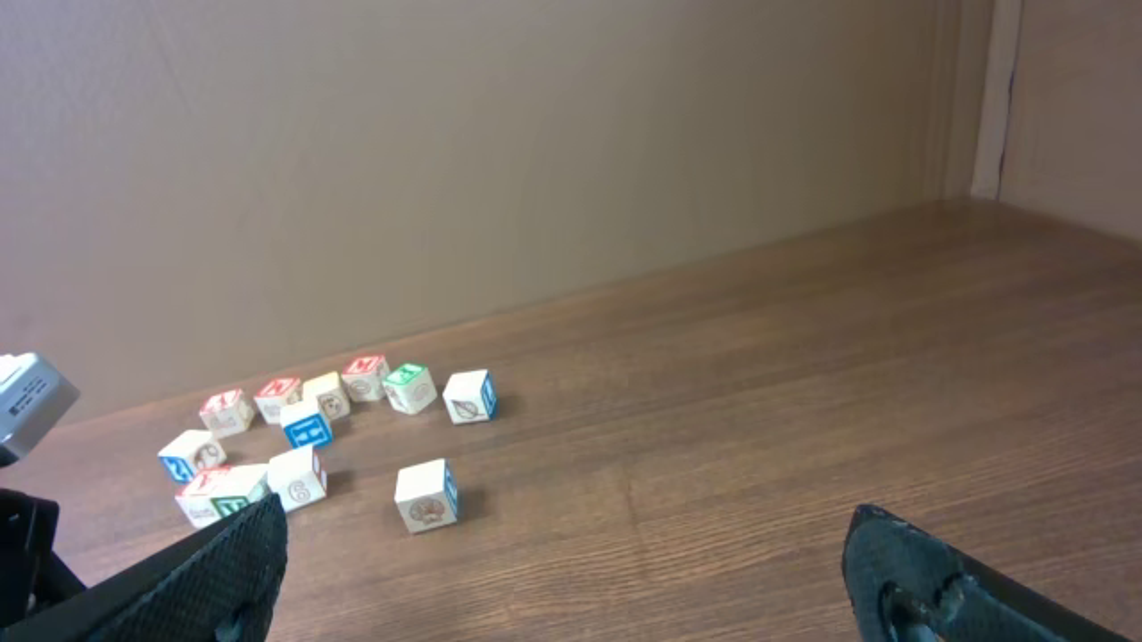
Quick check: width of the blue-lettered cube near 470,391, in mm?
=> 38 mm.
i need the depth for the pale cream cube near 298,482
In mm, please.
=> 397 mm.
